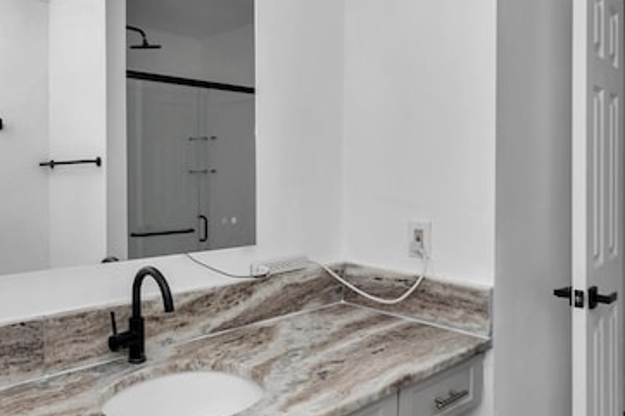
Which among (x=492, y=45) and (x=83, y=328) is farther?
(x=492, y=45)

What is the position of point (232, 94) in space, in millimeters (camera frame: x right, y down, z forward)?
(-262, -368, 1679)

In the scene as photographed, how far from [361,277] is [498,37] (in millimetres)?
916

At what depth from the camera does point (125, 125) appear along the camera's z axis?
1.41 meters

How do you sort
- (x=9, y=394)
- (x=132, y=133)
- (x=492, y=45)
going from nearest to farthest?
(x=9, y=394) < (x=132, y=133) < (x=492, y=45)

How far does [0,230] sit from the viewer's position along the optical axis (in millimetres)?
1143

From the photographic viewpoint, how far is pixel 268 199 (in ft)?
5.94

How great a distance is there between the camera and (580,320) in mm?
1841

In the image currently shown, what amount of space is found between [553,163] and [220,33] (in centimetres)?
128

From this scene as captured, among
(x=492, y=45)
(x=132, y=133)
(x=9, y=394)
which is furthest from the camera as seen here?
(x=492, y=45)

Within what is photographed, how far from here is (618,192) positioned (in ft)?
7.54

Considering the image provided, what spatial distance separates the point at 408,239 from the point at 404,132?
37 cm

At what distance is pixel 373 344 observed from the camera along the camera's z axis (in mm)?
1597

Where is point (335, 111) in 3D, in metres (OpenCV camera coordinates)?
(0.08, -0.37, 2.05)

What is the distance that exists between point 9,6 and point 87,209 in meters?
0.54

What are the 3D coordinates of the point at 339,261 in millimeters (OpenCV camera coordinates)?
(89, 200, 2077)

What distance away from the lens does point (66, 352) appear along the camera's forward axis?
48.9 inches

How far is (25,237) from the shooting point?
3.93 ft

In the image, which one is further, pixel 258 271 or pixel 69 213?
pixel 258 271

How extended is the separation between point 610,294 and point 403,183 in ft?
2.73

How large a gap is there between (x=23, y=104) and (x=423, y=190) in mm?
1298

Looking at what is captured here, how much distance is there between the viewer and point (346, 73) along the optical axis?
6.80ft
